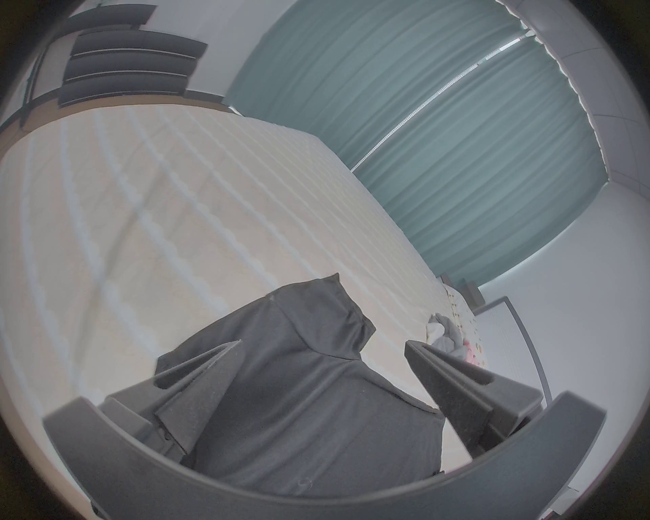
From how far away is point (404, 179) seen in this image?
1255 millimetres

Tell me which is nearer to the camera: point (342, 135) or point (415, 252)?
point (415, 252)

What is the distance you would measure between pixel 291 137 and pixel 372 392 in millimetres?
921

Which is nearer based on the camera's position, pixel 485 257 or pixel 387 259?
pixel 387 259

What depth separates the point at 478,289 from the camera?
1.392 meters

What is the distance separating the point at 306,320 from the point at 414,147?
1.467m

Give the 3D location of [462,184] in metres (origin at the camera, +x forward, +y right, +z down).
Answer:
(1.095, 1.082, -0.591)

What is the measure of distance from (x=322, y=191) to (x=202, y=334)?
503mm

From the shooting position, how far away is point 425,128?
3.302 feet

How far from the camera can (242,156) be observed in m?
0.354

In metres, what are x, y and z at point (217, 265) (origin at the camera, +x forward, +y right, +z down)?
(0.197, -0.132, 0.007)

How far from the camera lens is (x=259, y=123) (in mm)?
548

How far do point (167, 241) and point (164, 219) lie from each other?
0.113 ft

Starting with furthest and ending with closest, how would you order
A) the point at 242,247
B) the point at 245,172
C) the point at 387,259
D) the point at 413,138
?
1. the point at 413,138
2. the point at 387,259
3. the point at 245,172
4. the point at 242,247

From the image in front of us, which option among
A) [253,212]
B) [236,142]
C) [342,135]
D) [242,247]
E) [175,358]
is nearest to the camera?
[175,358]

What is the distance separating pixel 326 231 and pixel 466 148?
1416mm

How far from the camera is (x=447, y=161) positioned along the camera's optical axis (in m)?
1.061

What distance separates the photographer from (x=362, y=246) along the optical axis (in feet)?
1.682

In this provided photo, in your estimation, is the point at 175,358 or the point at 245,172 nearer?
the point at 175,358

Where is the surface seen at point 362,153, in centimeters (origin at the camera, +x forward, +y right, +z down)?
(127.2, 30.3, -86.2)

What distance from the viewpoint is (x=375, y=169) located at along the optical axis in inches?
51.13

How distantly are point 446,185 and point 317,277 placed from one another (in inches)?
56.20

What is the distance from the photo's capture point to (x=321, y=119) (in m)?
1.243
